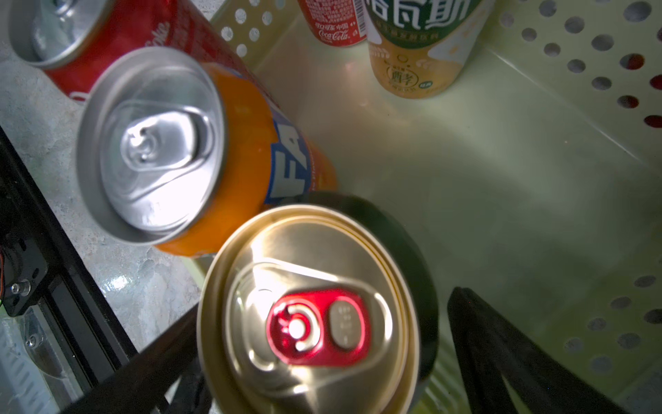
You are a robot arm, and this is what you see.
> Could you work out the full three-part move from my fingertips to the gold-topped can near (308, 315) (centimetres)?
1.2 cm left, then 3.6 cm up, then 1.9 cm back
